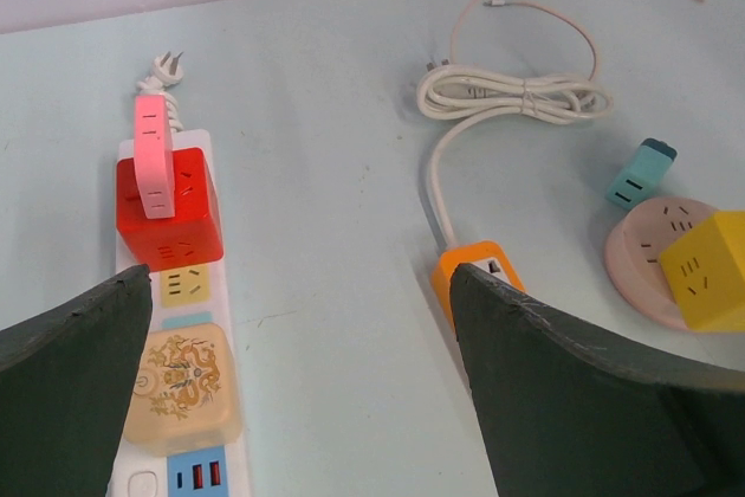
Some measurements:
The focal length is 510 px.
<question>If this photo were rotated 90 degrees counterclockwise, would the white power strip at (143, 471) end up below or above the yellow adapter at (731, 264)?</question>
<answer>Below</answer>
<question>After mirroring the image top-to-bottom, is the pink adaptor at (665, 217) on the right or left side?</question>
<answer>Right</answer>
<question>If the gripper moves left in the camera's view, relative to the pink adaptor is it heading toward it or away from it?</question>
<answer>Away from it</answer>
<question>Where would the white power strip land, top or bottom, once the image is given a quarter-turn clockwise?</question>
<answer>Top</answer>
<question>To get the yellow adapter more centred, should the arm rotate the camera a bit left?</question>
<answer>No</answer>
